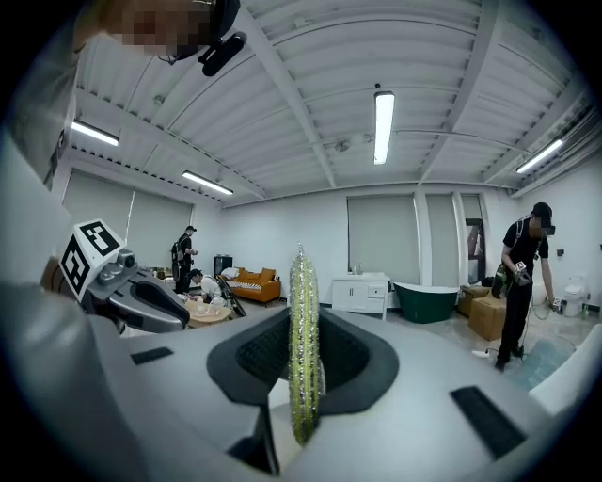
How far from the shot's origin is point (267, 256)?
374.4 centimetres

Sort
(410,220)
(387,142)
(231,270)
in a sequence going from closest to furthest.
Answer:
1. (387,142)
2. (410,220)
3. (231,270)

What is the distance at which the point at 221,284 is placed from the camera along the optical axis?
92.32 inches

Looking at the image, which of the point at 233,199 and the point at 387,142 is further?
the point at 233,199

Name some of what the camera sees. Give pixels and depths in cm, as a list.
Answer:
- scrubber [304,338]: 7.7 cm

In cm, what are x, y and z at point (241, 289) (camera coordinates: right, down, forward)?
(-153.8, 122.2, 321.9)

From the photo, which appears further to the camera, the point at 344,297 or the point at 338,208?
the point at 338,208

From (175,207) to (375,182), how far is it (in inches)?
207.78

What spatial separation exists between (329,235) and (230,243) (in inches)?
123.40

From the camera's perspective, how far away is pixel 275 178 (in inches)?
121.12

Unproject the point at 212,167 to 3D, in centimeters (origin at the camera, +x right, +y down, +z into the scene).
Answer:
(-173.9, -136.7, 225.3)

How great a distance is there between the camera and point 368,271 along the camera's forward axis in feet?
9.50

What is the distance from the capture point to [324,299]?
307.8 cm

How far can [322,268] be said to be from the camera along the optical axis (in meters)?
3.20

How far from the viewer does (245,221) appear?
163.17 inches

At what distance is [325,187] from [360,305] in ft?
8.35

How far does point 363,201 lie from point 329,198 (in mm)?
797

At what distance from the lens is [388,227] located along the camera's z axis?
2.84 meters
